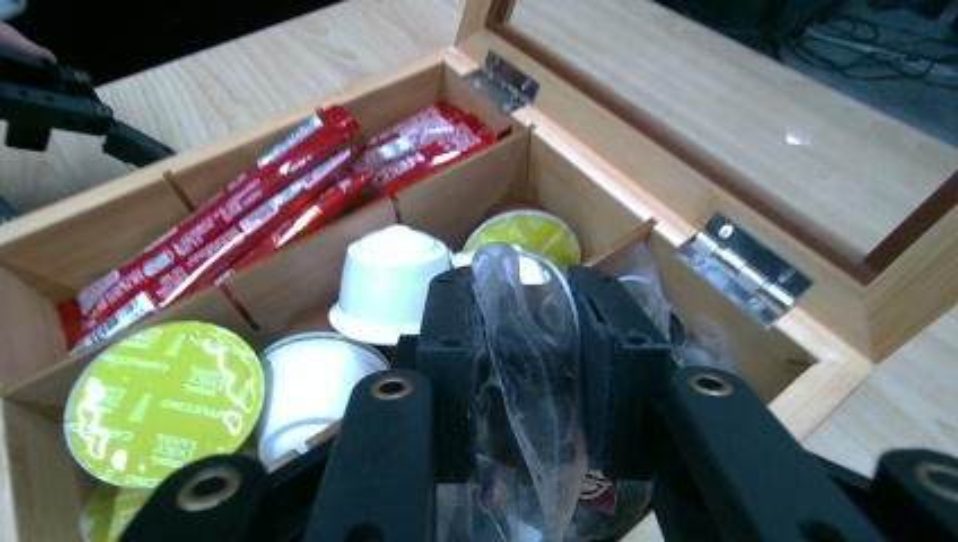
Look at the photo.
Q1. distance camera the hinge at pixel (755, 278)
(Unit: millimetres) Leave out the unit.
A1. 164

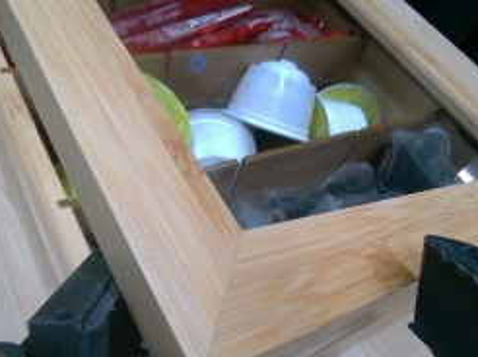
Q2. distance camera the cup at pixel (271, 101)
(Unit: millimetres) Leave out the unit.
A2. 210

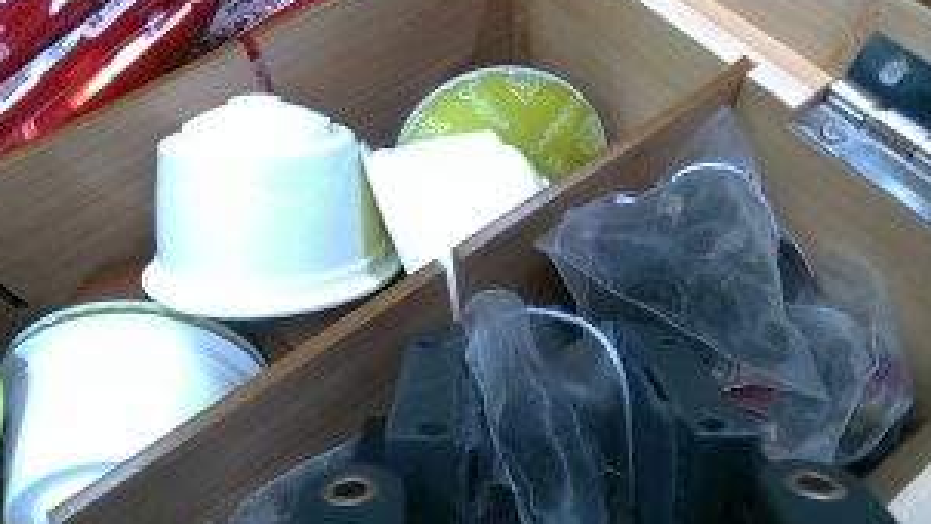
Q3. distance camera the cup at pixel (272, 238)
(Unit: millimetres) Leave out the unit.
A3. 122

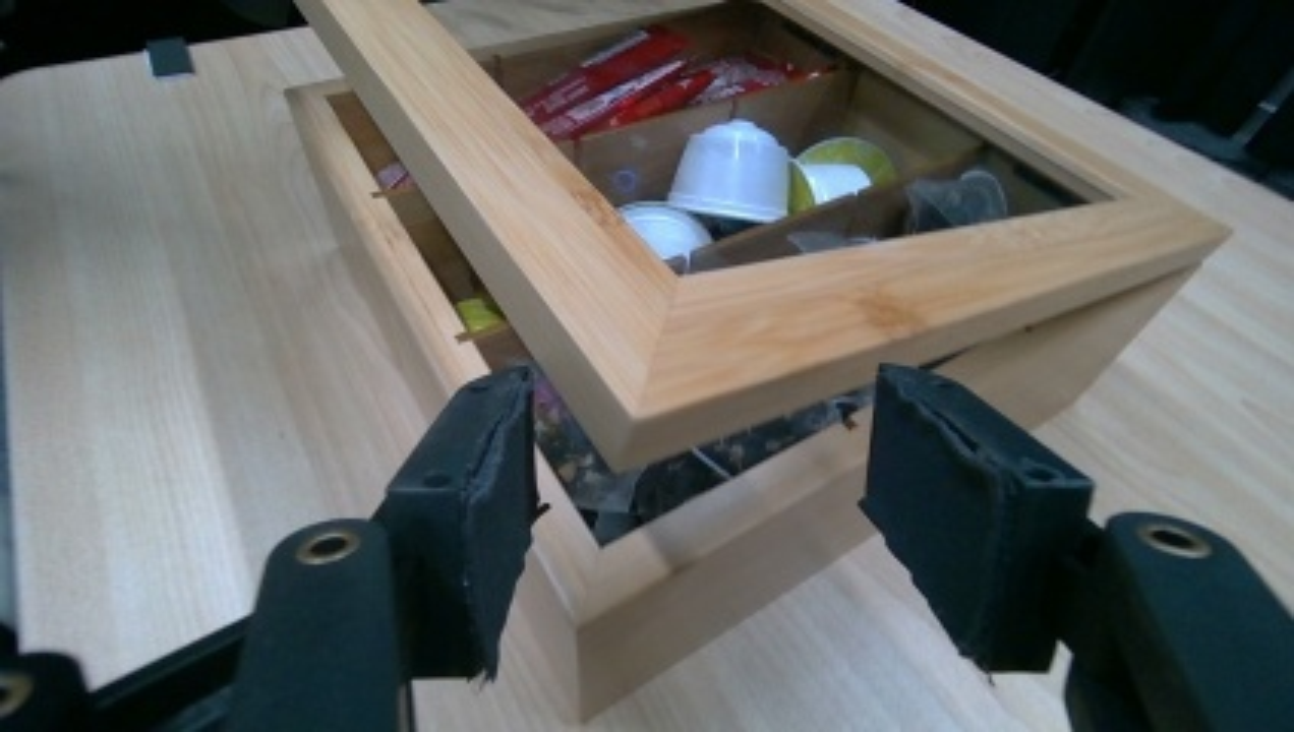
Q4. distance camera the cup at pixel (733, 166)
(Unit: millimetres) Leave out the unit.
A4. 237

